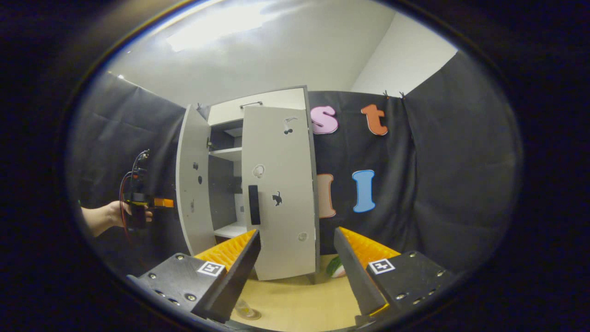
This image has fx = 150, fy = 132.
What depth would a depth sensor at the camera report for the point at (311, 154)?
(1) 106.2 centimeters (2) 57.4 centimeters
2
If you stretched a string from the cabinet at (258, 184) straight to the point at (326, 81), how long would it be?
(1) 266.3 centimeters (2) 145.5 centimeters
1
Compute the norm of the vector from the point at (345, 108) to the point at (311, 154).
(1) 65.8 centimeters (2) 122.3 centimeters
1
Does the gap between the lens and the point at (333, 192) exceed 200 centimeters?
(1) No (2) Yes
1
